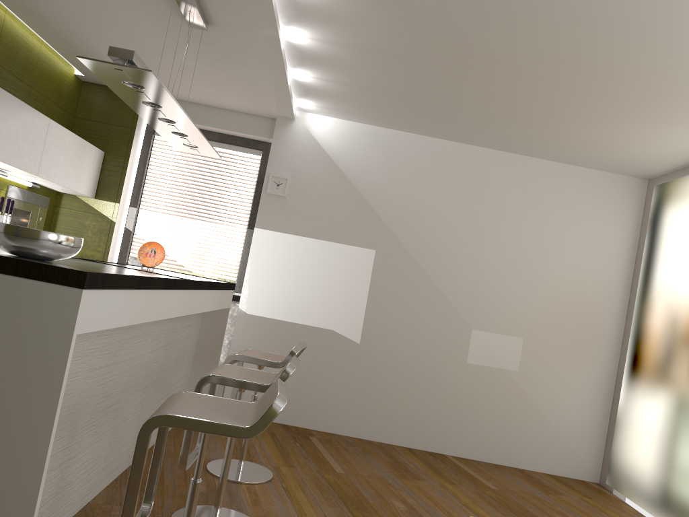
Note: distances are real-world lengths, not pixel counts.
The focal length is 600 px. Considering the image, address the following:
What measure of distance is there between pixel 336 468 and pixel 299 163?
2.62 m

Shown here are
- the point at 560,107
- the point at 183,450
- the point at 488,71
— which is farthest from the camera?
the point at 560,107

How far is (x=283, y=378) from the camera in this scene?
2.74 meters

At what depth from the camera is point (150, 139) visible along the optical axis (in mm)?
5585

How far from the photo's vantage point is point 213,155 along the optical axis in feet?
13.6

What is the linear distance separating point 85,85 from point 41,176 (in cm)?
145

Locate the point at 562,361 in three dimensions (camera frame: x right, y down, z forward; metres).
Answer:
(1.94, 0.92, 5.31)

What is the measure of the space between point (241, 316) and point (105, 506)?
250cm

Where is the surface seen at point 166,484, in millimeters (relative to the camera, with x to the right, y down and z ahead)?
(-983, 1247, 3297)

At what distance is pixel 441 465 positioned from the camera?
15.9 feet

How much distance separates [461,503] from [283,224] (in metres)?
2.70

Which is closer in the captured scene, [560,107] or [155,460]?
[155,460]

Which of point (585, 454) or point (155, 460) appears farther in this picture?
point (585, 454)

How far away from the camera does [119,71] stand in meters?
2.60

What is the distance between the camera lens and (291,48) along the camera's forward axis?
13.1ft

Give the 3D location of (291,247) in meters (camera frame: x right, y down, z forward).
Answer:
(-0.48, -0.10, 5.30)

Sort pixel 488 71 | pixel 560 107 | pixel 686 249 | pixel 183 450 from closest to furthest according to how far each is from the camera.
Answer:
pixel 183 450
pixel 488 71
pixel 560 107
pixel 686 249

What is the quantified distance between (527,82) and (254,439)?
319 cm

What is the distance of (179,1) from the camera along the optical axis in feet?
10.8

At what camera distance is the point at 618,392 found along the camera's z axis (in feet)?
17.2

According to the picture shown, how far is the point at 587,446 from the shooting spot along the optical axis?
528cm

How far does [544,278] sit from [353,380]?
1.94 meters

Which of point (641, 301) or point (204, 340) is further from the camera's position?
point (641, 301)
